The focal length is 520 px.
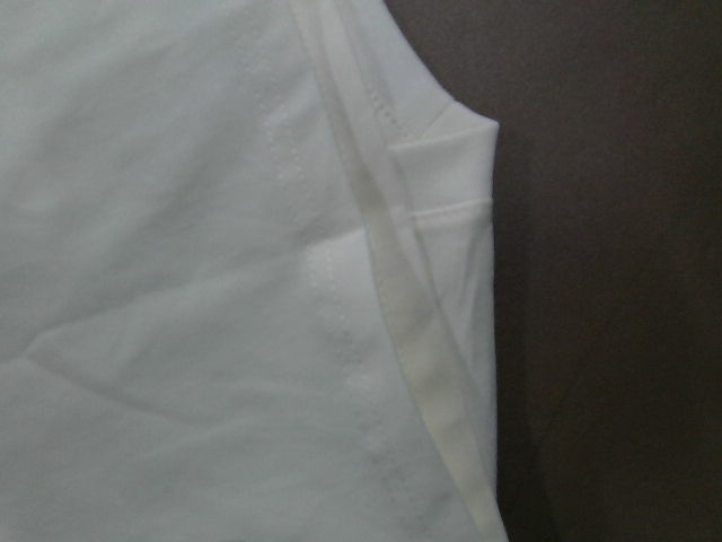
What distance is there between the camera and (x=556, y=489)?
153 mm

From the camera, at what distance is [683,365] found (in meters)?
0.151

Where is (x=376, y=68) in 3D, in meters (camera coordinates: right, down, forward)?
(0.004, -0.062, 0.160)

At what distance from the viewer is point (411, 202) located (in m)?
0.157

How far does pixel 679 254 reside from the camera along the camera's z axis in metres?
0.152

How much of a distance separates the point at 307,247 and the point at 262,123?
1.62 inches

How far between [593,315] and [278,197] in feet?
0.331

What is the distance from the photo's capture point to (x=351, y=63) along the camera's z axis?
159 mm

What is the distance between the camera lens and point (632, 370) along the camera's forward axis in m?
0.152

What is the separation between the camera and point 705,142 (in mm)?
153

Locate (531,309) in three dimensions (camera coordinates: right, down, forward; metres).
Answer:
(0.051, 0.012, 0.156)

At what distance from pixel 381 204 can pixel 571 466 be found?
95 mm

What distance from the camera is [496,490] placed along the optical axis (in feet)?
0.503

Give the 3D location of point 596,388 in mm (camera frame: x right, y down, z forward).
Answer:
(69, 35, 153)

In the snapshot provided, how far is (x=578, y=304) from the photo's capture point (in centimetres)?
15.4

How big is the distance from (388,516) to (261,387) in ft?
0.174

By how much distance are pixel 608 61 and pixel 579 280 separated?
66mm

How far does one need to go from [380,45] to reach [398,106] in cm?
2.0
